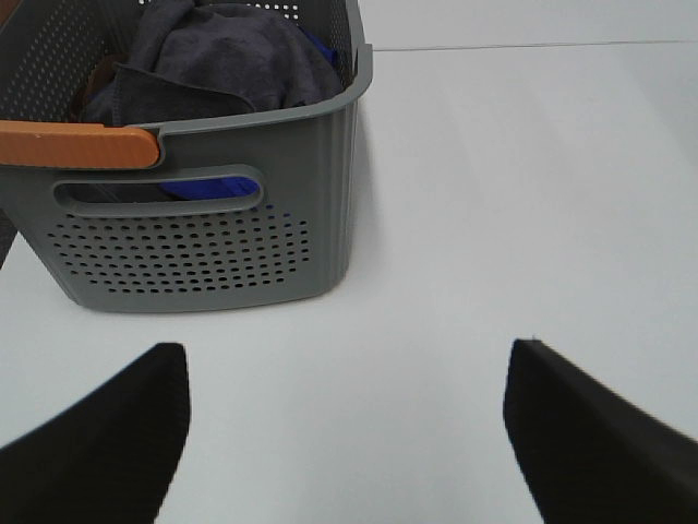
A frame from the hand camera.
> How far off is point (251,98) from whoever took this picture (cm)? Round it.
48cm
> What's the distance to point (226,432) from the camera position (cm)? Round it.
36cm
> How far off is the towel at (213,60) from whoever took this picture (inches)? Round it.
19in
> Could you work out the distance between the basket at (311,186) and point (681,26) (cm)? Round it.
70cm
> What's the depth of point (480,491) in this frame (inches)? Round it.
13in
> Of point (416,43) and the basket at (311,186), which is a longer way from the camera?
point (416,43)
